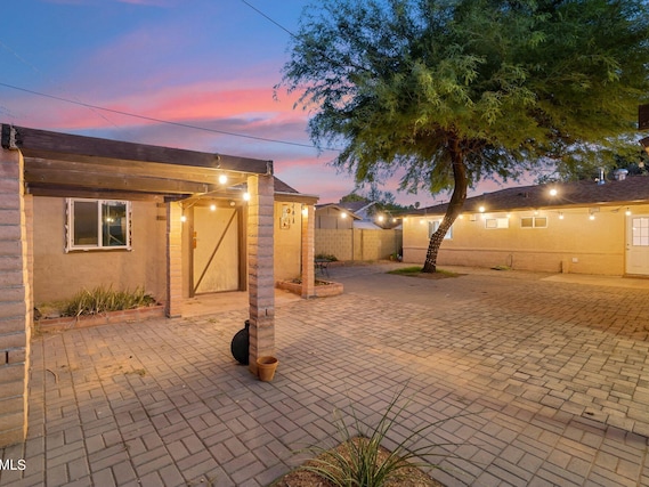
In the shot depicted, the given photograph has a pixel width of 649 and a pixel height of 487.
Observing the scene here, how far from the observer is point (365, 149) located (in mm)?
11428

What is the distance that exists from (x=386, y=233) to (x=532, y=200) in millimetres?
7903

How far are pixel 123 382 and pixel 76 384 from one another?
1.65 feet

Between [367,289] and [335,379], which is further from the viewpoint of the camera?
[367,289]

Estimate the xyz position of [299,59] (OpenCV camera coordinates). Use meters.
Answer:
(-0.86, -6.09, 10.74)

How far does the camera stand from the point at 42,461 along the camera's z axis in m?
2.35

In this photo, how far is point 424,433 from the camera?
283 cm

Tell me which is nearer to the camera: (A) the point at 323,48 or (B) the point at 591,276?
(A) the point at 323,48

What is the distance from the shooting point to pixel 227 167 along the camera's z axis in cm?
374

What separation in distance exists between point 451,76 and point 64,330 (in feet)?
33.3

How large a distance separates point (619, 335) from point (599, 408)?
3300 millimetres

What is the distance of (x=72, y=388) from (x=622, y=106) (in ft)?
42.7

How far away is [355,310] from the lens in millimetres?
7496

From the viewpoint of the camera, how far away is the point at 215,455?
246 centimetres

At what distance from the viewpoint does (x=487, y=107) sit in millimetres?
8836

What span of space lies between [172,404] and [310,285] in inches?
222

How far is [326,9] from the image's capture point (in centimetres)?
1034

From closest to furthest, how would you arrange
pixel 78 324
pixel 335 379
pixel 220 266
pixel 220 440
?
pixel 220 440 < pixel 335 379 < pixel 78 324 < pixel 220 266

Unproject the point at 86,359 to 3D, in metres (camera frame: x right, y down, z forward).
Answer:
(-3.29, 1.60, 4.31)

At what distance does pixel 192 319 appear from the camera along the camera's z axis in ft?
21.1

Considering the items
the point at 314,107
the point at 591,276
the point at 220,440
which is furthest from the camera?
the point at 591,276

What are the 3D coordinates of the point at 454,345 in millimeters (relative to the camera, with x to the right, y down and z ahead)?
(2025, 1594, 5217)
